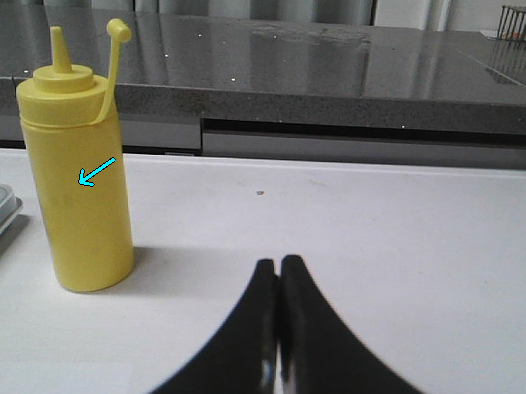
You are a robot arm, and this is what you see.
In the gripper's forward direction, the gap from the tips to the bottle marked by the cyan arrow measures 19.2 centimetres.
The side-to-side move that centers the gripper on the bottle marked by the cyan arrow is 14.5 centimetres left.
